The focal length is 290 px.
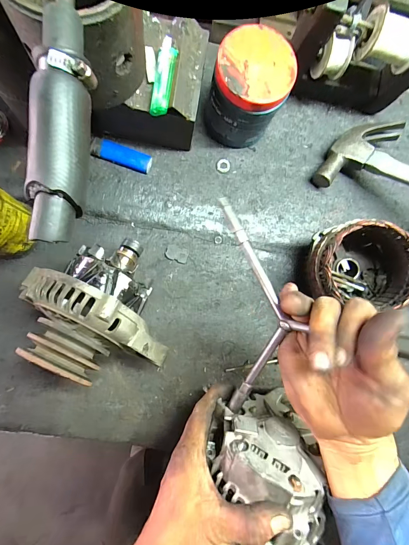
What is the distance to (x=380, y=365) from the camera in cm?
19.6

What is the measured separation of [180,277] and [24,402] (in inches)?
9.81

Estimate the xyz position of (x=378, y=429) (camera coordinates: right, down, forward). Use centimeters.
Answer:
(12.6, 11.4, 21.0)

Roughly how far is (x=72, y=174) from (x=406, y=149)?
1.705 ft

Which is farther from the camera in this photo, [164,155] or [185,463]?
[164,155]

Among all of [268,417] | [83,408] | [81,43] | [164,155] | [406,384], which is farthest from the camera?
[164,155]

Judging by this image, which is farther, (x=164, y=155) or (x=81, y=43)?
(x=164, y=155)

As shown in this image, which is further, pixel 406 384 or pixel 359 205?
pixel 359 205

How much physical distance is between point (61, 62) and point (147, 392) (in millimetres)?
355

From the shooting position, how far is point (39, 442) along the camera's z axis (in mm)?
1114

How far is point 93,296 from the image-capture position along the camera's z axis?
262mm

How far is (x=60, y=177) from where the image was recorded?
5.82 inches

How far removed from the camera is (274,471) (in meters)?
0.246

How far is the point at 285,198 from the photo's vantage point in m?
0.424

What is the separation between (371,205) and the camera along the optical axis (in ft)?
1.451

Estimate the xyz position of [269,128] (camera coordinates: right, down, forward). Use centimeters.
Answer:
(9.7, -21.4, 43.2)

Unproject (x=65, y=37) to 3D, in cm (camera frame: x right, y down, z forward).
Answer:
(-7.4, -12.6, 15.6)

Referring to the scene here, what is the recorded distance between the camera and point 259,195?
1.371 feet

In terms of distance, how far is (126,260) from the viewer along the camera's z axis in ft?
1.121

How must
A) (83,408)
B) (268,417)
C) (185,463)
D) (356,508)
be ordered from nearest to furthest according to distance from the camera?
(356,508) → (185,463) → (268,417) → (83,408)

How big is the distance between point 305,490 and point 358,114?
0.501m

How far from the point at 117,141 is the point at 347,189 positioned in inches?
13.47

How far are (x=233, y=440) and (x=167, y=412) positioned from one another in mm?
137
